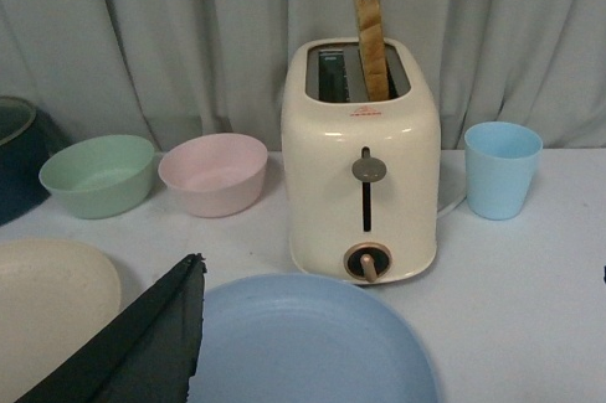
Input: Is the horizontal gap from the cream-beige plate near column 22, row 319 to the left edge bigger than half the image width?
Output: no
Input: Which side of the image centre is crowded by the cream-beige plate near column 22, row 319, right or left?
Output: left
